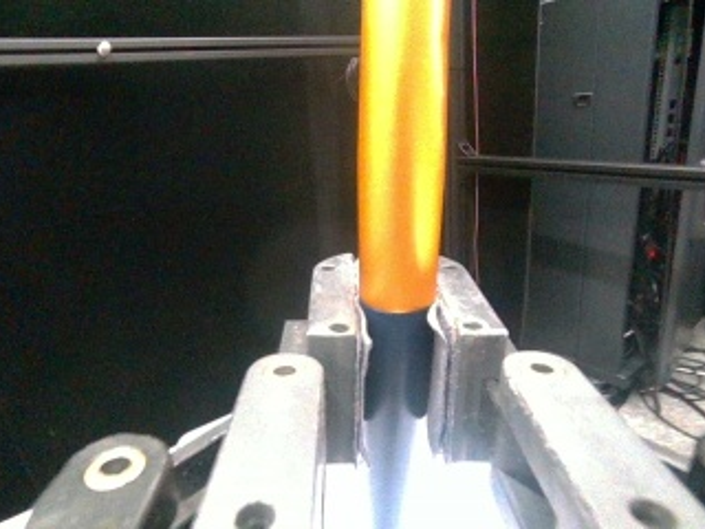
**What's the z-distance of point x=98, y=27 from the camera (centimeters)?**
80.1

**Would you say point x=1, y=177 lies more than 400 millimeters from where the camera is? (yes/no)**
yes

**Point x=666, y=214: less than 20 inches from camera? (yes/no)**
no

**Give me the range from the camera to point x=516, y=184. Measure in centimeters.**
132.6

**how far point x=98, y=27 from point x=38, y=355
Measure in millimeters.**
600

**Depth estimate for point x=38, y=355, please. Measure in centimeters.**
88.1

